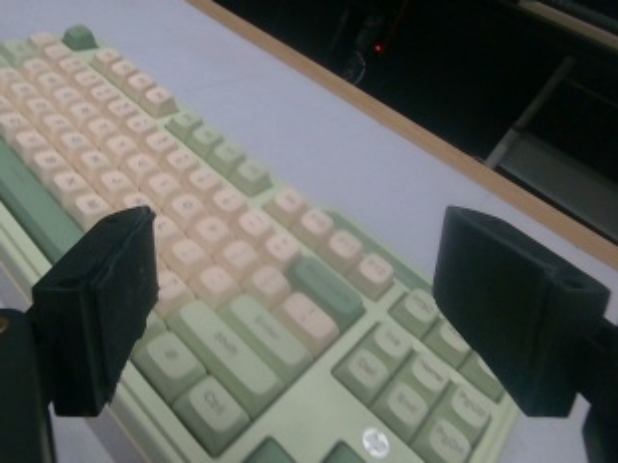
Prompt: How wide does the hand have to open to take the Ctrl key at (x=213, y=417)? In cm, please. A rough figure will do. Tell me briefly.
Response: I'd estimate 2 cm.

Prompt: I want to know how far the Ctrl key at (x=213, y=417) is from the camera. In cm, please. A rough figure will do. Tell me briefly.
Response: Around 14 cm.

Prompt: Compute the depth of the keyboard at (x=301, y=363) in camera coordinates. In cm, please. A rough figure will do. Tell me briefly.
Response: Close to 17 cm.

